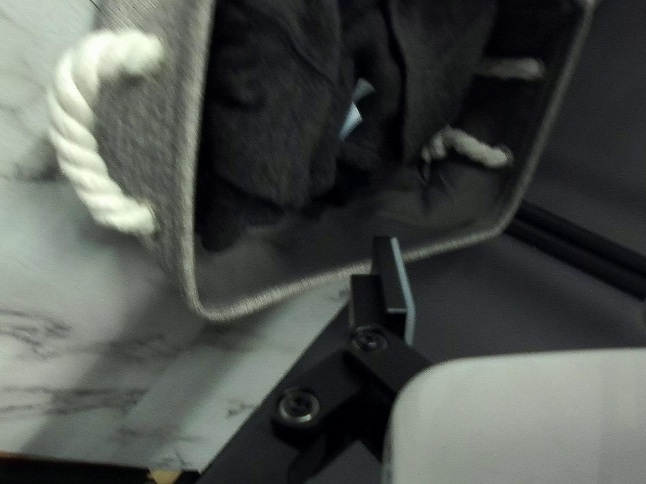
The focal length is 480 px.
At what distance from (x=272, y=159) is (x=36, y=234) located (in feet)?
0.548

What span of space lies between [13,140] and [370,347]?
0.249 m

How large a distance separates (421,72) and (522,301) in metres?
0.294

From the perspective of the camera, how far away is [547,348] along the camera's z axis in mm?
461

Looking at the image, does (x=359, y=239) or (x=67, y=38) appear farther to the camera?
(x=359, y=239)

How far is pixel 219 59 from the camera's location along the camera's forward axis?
0.210 m

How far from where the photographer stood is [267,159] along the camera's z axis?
0.745 ft

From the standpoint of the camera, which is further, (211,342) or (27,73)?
(211,342)

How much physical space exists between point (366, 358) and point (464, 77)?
0.984ft

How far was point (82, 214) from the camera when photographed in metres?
0.304

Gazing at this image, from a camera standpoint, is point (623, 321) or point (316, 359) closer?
point (623, 321)

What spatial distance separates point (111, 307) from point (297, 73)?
0.759 ft

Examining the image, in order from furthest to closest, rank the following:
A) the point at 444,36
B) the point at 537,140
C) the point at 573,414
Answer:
1. the point at 537,140
2. the point at 444,36
3. the point at 573,414

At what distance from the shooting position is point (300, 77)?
8.85 inches

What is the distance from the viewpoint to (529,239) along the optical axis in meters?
0.525

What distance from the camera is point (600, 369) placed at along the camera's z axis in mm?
74

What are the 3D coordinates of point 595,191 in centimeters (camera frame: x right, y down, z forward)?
(30.3, -5.7, 52.2)

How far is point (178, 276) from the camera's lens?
0.231 m

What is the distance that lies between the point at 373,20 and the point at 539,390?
0.256 m

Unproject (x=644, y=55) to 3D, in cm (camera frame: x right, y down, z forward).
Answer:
(37.1, -21.6, 54.0)

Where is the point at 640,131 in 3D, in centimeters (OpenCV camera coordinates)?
(35.1, -12.2, 51.7)

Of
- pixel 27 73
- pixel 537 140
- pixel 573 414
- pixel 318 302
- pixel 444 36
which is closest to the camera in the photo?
pixel 573 414

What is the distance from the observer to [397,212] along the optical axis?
0.415 metres
